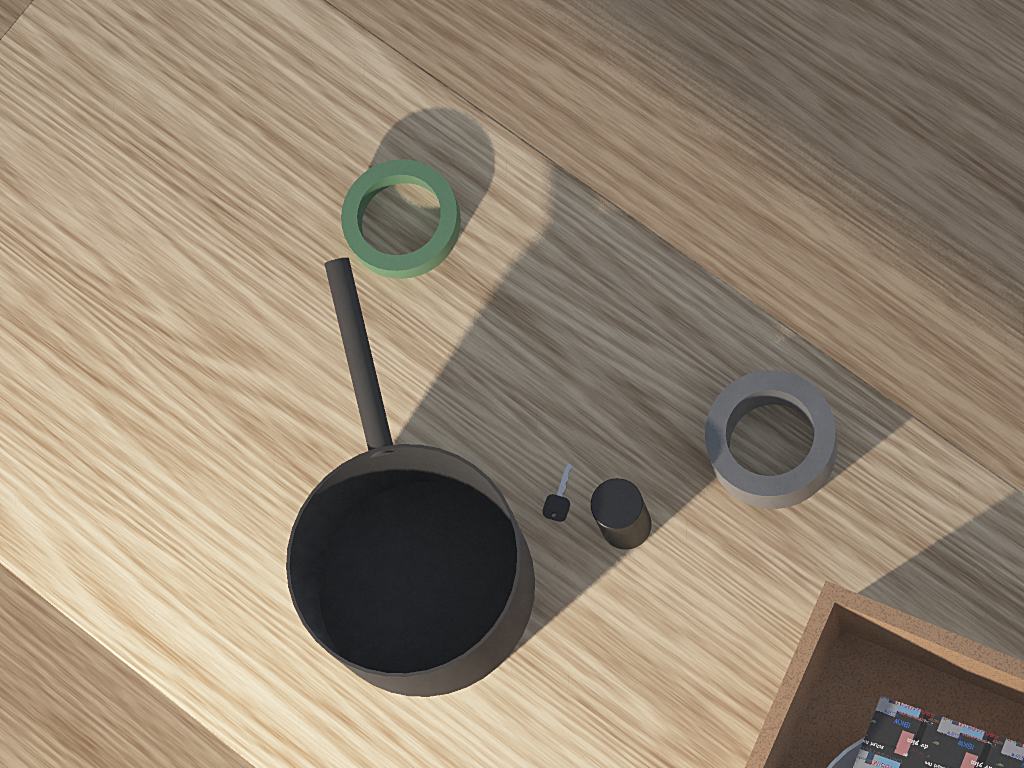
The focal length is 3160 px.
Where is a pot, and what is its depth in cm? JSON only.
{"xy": [406, 550], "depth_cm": 277.2}
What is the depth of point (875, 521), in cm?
272.6
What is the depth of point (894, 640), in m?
2.638
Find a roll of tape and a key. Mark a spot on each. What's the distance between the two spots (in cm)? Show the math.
Roll of tape: pixel (377, 184), depth ≈ 285.2 cm
Key: pixel (558, 500), depth ≈ 276.6 cm
Gap in the image plane ≈ 32.5 cm
Depth gap = 285.2 − 276.6 = 8.6 cm
Total distance = √(gap in the image plane² + depth gap²) = √(32.5² + 8.6²) = 33.6 cm
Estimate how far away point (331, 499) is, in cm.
272.4
